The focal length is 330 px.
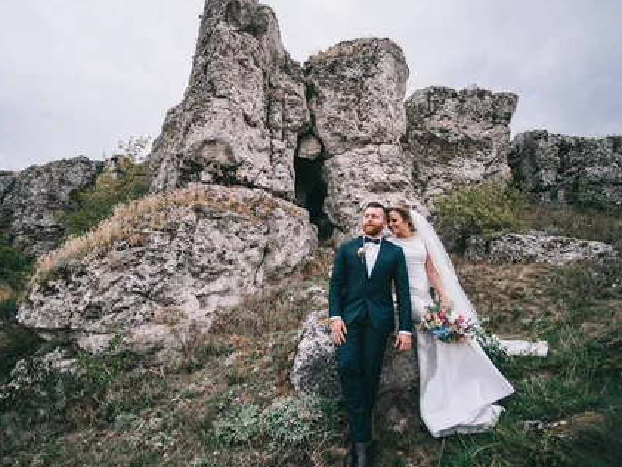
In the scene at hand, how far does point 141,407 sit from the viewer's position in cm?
568

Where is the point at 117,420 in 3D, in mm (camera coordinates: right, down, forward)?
(-3097, 2952, 5319)

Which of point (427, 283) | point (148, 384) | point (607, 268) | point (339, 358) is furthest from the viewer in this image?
point (607, 268)

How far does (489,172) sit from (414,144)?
3.61 m

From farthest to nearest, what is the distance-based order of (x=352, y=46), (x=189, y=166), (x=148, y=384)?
(x=352, y=46)
(x=189, y=166)
(x=148, y=384)

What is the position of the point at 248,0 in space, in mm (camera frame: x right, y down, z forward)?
(-2418, -9019, 12216)

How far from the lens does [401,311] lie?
4.26 meters

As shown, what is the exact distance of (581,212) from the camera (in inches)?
546

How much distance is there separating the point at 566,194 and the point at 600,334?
11.8 m

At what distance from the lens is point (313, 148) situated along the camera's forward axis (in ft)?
47.1

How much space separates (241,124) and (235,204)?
3.46 m

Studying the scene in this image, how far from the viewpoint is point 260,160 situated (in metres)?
11.9

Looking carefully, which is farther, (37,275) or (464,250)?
(464,250)

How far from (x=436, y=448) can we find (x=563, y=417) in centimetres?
142

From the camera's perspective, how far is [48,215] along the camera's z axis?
1739 centimetres

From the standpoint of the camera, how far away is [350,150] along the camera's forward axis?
1415cm

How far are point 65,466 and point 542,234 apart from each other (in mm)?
13213

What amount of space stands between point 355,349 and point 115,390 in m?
4.71

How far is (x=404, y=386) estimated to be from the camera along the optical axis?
4655 mm

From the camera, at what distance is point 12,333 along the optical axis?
7.74m

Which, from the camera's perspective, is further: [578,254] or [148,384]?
[578,254]

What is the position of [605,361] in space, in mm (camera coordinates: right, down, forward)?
(3897, 1676, 4759)

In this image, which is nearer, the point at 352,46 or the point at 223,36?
the point at 223,36
